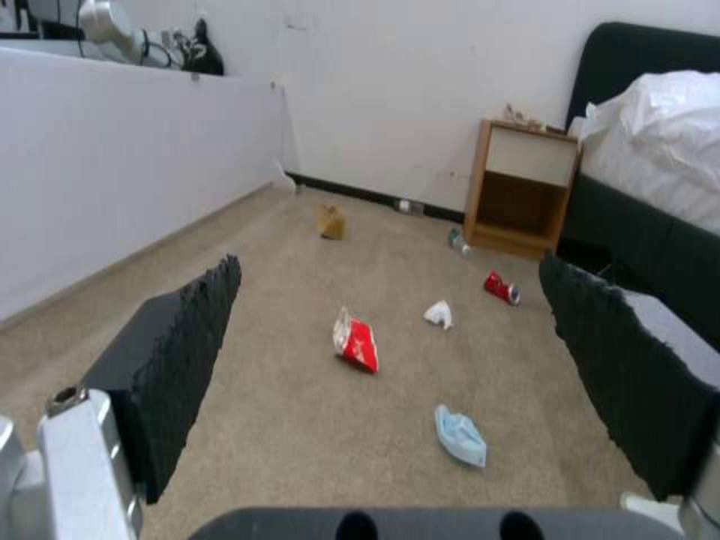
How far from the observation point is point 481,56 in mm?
1821

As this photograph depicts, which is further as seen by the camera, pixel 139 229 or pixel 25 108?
pixel 139 229

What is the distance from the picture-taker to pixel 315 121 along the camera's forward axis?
2.05 m

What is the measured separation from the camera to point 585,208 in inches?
58.48

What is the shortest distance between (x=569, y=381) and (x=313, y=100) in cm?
164.7

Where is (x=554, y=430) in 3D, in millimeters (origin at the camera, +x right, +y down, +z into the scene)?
(417, 259, 773)

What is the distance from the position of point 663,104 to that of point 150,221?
1.58 meters

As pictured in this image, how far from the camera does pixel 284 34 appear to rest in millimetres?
1985

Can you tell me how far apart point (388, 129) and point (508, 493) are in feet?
5.31

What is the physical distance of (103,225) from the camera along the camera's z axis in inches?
37.30

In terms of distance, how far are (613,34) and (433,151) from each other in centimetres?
89.2

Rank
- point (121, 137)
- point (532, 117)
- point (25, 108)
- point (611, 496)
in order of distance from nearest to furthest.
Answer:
point (611, 496) → point (25, 108) → point (121, 137) → point (532, 117)

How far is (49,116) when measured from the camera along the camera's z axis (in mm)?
776

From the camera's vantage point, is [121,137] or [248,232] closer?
[121,137]

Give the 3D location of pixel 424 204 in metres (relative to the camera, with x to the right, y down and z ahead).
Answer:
(0.362, -0.273, 2.032)

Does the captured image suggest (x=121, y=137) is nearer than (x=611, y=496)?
No

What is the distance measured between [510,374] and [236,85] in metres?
1.34

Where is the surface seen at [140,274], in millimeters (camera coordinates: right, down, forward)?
(-626, 12, 1030)

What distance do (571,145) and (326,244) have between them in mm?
1109

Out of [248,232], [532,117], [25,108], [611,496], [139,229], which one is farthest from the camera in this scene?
[532,117]

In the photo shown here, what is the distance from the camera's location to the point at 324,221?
4.982ft

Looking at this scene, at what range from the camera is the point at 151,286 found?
99.0cm

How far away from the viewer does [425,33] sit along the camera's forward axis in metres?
1.85
